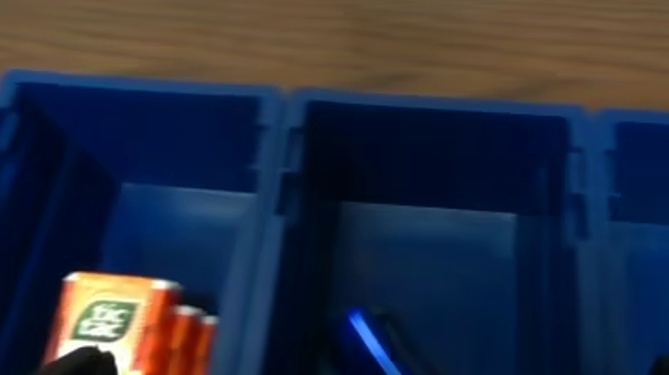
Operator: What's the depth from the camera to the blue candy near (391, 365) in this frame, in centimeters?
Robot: 19.0 centimeters.
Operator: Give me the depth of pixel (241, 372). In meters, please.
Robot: About 0.157 meters.
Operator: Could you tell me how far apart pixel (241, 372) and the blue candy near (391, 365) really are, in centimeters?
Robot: Looks like 5.7 centimeters.
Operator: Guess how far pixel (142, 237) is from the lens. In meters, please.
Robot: The camera is 0.261 meters from pixel (142, 237).
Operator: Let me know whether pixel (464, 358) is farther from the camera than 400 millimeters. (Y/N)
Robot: N
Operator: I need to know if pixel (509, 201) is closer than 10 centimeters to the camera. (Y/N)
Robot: N
